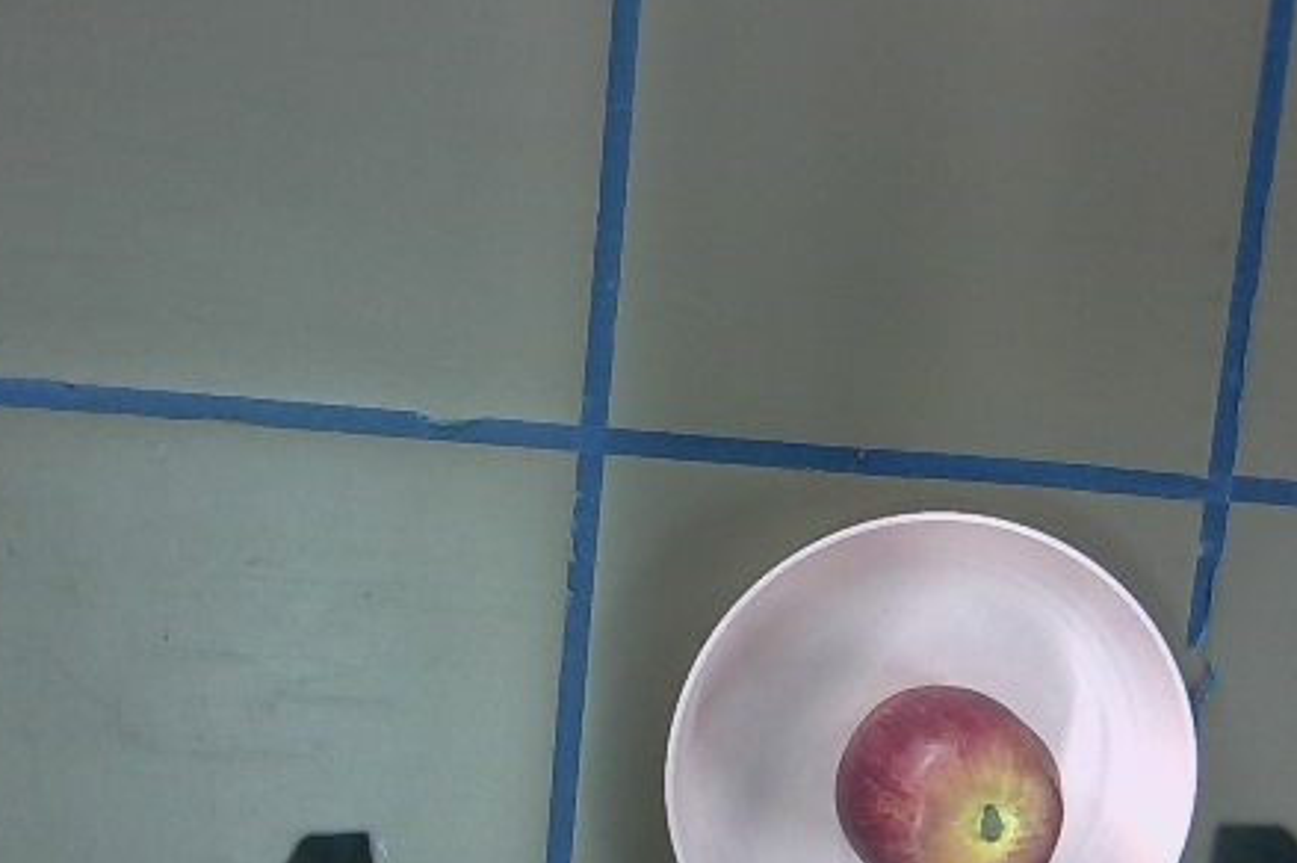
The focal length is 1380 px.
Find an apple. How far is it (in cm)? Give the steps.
Pixel: (949, 805)
Endpoints: (846, 745), (1052, 848)
Apparent size = √((1052 - 846)² + (848 - 745)²) = 230 px
Real size ≈ 7.7 cm
Distance = focal length · real size / apparent size = 1380 · 7.7 / 230 = 46.2 cm
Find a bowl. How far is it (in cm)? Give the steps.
Pixel: (911, 598)
Endpoints: (666, 774), (1195, 774)
Apparent size = 1195 - 666 = 529 px
Real size ≈ 19.6 cm
Distance = focal length · real size / apparent size = 1380 · 19.6 / 529 = 51.1 cm
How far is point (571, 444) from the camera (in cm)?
50.9
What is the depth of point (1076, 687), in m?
0.526
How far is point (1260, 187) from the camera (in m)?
0.514
